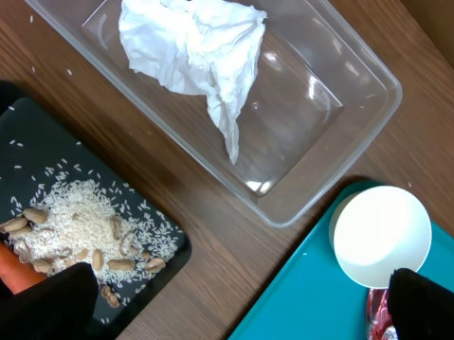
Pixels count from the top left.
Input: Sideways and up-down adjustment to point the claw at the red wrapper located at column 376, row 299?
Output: Right: 6.6in; down: 9.7in.
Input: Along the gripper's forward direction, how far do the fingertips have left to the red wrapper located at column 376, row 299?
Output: 8.2in.
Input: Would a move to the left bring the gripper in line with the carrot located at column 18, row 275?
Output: Yes.
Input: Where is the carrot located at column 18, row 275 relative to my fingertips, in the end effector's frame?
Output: Left: 9.5in; down: 6.7in; forward: 6.8in.
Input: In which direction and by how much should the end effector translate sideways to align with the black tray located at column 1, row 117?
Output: Left: 10.6in.
